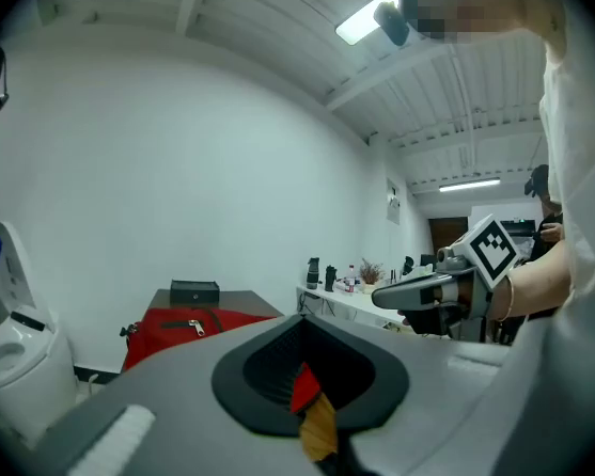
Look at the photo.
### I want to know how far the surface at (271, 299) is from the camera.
116.2 cm.

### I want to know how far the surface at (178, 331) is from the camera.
23.9 cm.

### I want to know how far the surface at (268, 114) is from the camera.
116.8 cm.

